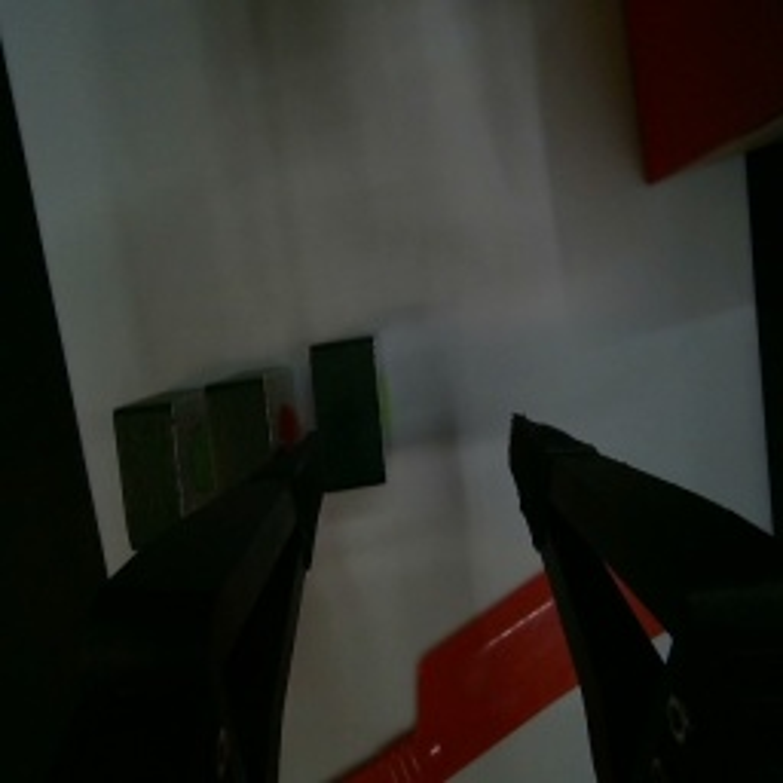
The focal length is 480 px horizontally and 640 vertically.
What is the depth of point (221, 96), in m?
0.183
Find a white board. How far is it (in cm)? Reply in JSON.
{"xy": [463, 246], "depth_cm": 18.7}
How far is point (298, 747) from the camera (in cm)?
20.5
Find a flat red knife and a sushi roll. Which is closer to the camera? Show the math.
Flat red knife: pixel (481, 692), depth ≈ 20.2 cm
Sushi roll: pixel (344, 414), depth ≈ 16.1 cm
Compare the depths: 16.1 < 20.2
Closer to the camera: sushi roll
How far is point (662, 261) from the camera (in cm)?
18.8
